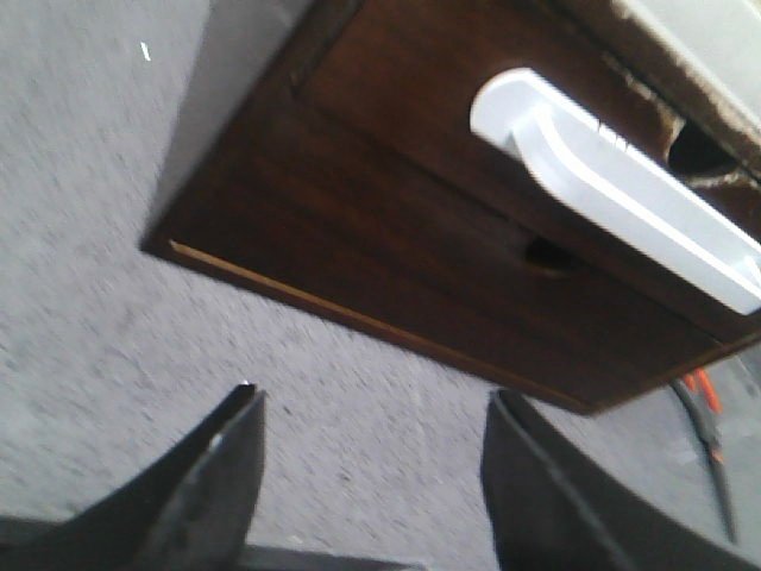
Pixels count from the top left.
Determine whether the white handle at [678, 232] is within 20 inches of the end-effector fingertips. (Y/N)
Y.

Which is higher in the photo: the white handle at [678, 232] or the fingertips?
The white handle at [678, 232].

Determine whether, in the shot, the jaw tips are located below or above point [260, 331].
Below.

